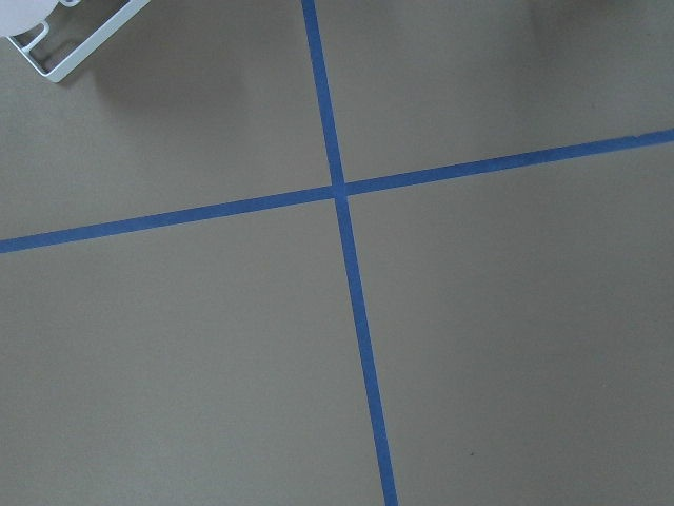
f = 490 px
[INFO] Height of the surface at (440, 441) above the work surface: 0 millimeters
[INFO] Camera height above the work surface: 377 millimeters
